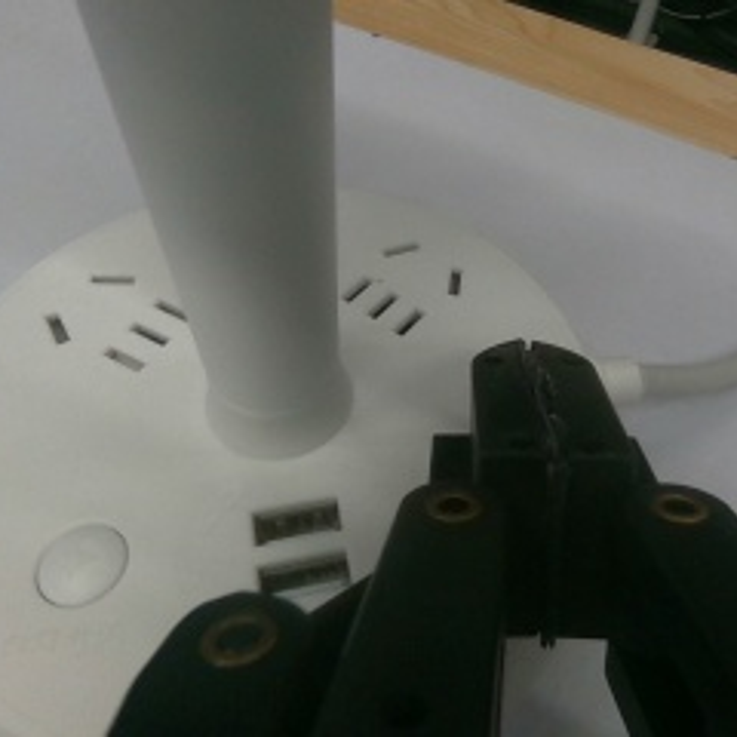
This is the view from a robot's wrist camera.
Without touching the camera, which way should the round button located at 84,560 be moved sideways so that it's centred horizontally in the frame?
right
If the robot picked up the round button located at 84,560, would it need to carry it left or right to reach the small port located at 308,517?
right
